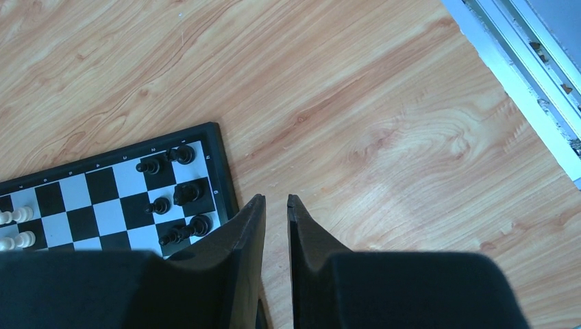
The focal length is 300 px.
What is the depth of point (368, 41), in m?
0.248
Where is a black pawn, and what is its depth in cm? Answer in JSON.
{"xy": [160, 205], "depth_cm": 26.6}
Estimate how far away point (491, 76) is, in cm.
23.1
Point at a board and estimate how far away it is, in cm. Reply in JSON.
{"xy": [88, 197], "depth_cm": 28.8}
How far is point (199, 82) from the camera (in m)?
0.278
